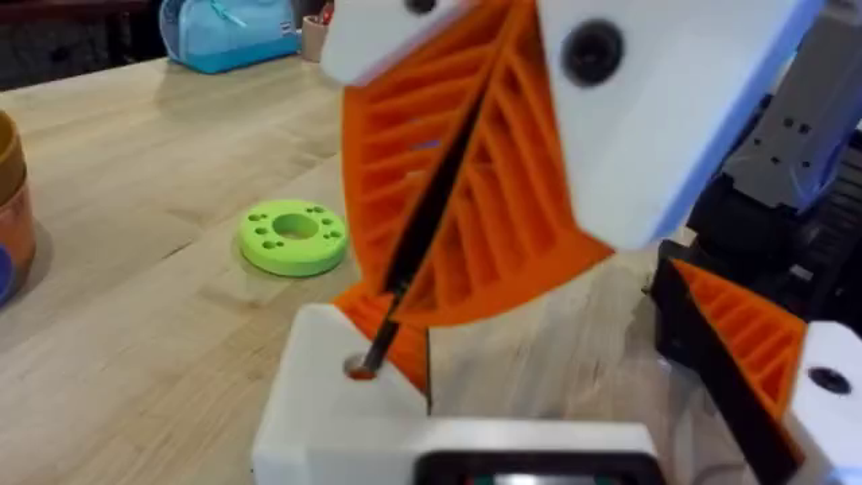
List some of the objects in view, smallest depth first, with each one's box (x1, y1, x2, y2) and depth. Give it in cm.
green plastic disc: [238, 201, 347, 276]; 39.3 cm
blue pencil case: [159, 0, 299, 74]; 64.2 cm
small beige pot: [300, 16, 329, 62]; 77.1 cm

